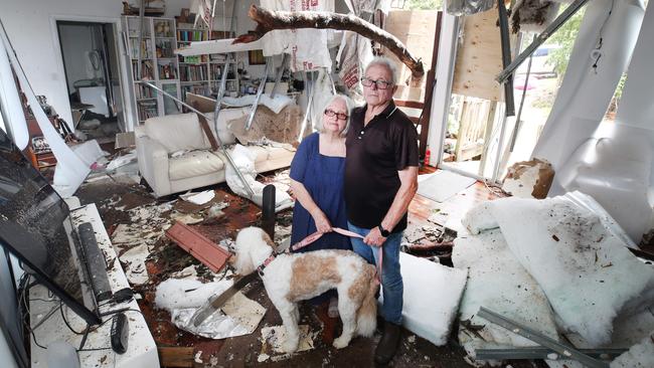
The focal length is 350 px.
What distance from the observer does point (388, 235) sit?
5.76 feet

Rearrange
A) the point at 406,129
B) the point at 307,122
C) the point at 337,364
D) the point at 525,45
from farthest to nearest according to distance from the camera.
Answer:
the point at 307,122
the point at 525,45
the point at 337,364
the point at 406,129

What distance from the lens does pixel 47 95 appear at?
536cm

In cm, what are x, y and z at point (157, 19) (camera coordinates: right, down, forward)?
(-280, -272, 578)

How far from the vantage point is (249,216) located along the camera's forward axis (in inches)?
141

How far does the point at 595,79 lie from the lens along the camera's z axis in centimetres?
313

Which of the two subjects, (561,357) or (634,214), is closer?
(561,357)

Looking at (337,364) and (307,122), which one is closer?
(337,364)

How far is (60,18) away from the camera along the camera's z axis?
525cm

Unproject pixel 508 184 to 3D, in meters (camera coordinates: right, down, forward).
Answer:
(1.90, 0.01, 3.66)

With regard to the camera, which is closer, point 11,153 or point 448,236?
point 11,153

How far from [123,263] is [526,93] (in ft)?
14.5

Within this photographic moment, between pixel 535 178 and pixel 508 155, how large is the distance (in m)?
0.89

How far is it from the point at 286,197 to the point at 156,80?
12.5 ft

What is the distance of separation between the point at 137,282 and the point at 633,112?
166 inches

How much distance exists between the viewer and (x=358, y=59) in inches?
167

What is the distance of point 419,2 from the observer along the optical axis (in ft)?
23.0

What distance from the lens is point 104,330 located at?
1598 millimetres

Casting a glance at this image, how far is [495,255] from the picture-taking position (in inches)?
90.7

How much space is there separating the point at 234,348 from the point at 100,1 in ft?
19.3

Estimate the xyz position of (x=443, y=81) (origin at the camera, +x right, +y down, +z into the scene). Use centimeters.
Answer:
(156, -138, 471)

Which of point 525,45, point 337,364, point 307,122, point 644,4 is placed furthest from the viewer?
point 307,122
